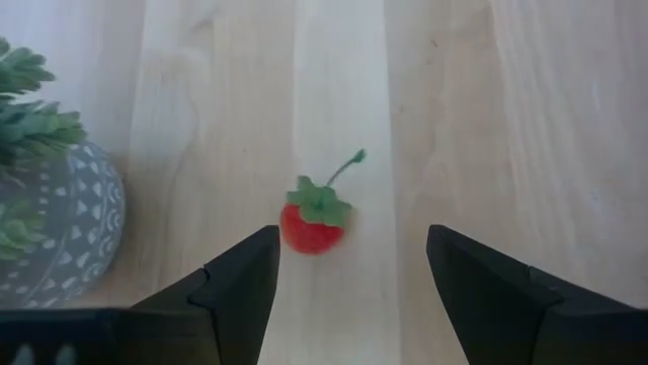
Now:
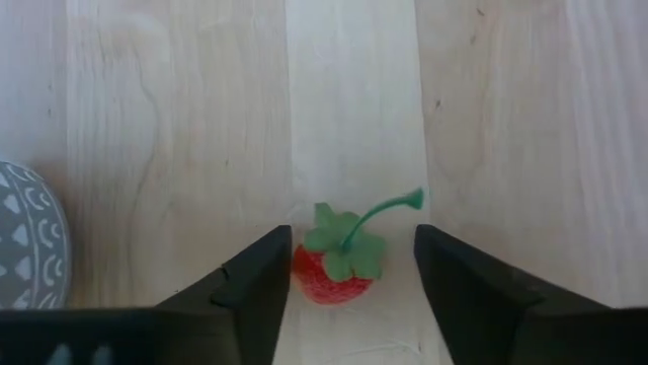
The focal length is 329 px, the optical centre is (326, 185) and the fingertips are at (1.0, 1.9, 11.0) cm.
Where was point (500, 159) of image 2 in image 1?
[447, 149]
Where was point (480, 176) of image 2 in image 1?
[432, 162]
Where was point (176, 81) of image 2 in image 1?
[212, 94]
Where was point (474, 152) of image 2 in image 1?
[427, 144]
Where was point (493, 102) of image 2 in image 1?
[442, 108]
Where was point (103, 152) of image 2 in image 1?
[155, 143]
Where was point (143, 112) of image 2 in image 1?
[186, 115]
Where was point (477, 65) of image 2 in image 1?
[430, 80]
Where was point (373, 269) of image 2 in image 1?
[338, 219]
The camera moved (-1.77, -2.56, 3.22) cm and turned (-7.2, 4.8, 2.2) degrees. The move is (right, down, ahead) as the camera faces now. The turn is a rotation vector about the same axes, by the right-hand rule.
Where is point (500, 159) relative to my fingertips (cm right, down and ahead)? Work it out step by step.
Match in image 1: (447, 149)
Lens distortion: small
With the camera's turn undone = (447, 149) rotated by (7.2, -4.8, -2.2) degrees = (417, 104)
Parallax in x = 417 - 500 = -83 px
Pixels from centre = 417 - 326 = 91 px
Depth = (focal length * move right - pixels from centre * move ahead) / parallax = (329 * (-1.77) - 91 * 3.22) / (-83) = (-582.33 - 293.02) / (-83) = -875.35 / (-83) = 10.5 cm
Right of the camera = (x - centre x) * depth / focal length = (500 - 326) * 10.5 / 329 = 5.6 cm
Down from the camera = (y - centre y) * depth / focal length = (159 - 185) * 10.5 / 329 = -0.8 cm
Offset = (right, down, depth) - fingertips = (5.6, -0.8, 10.5) - (1.0, 1.9, 11.0) = (4.6, -2.7, -0.5) cm
Between the fingers? no
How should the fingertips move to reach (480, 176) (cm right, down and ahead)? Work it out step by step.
Match in image 1: (432, 162)
Lens distortion: small
With the camera's turn undone = (432, 162) rotated by (7.2, -4.8, -2.2) degrees = (402, 117)
Parallax in x = 402 - 480 = -78 px
Pixels from centre = 402 - 326 = 76 px
Depth = (focal length * move right - pixels from centre * move ahead) / parallax = (329 * (-1.77) - 76 * 3.22) / (-78) = (-582.33 - 244.72) / (-78) = -827.05 / (-78) = 10.6 cm
Right of the camera = (x - centre x) * depth / focal length = (480 - 326) * 10.6 / 329 = 5.0 cm
Down from the camera = (y - centre y) * depth / focal length = (176 - 185) * 10.6 / 329 = -0.3 cm
Offset = (right, down, depth) - fingertips = (5.0, -0.3, 10.6) - (1.0, 1.9, 11.0) = (4.0, -2.2, -0.4) cm
Between the fingers? no
